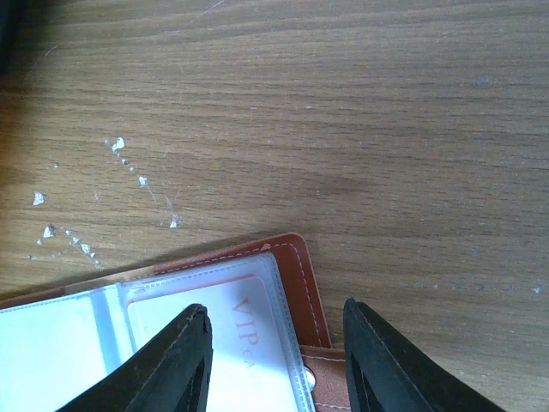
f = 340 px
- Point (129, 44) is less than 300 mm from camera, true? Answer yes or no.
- Yes
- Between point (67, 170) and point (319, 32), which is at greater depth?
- Point (67, 170)
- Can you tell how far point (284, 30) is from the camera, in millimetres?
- 119 mm
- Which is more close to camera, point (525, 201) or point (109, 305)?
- Point (525, 201)
